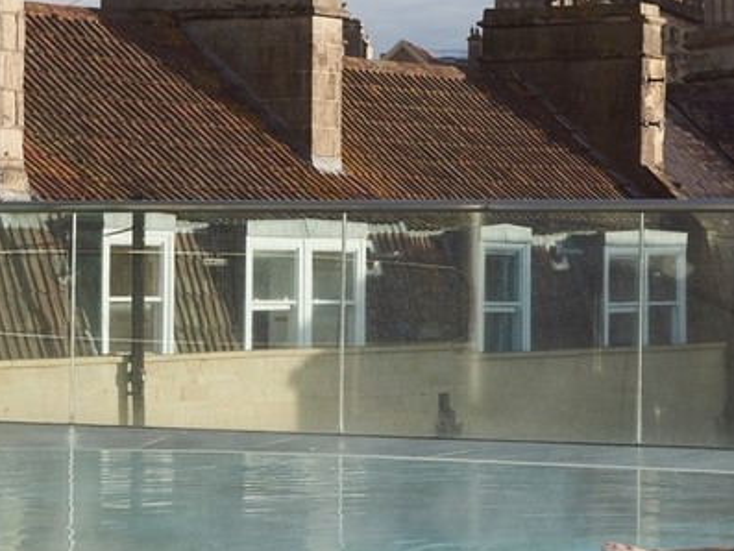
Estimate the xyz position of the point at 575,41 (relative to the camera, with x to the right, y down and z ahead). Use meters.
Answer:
(3.50, -3.93, 50.55)

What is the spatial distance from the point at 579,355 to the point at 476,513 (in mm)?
4690

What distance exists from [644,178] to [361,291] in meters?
31.3

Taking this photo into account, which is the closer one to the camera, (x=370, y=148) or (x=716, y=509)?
(x=716, y=509)

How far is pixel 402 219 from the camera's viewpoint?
1878cm

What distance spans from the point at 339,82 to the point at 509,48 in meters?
8.55

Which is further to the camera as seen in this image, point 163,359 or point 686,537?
point 163,359

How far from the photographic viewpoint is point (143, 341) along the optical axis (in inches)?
768

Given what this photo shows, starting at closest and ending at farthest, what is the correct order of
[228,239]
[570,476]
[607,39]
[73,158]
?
1. [570,476]
2. [228,239]
3. [73,158]
4. [607,39]

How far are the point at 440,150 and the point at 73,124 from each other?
306 inches

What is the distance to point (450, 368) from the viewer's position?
18482mm

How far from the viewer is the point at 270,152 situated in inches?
1653

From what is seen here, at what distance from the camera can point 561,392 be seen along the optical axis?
1817cm

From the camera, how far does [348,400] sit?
18716 millimetres

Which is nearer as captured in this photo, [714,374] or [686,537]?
[686,537]

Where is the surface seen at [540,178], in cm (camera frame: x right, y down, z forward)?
(273, -152, 4733)

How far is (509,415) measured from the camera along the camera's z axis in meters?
18.3

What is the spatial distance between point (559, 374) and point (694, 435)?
915 mm

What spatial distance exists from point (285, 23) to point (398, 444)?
25863mm

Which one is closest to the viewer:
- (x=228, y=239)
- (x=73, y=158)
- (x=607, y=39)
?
(x=228, y=239)

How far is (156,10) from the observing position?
4502 centimetres

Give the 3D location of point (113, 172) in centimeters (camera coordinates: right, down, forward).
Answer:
(-326, -132, 3930)

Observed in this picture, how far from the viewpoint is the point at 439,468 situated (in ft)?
53.2
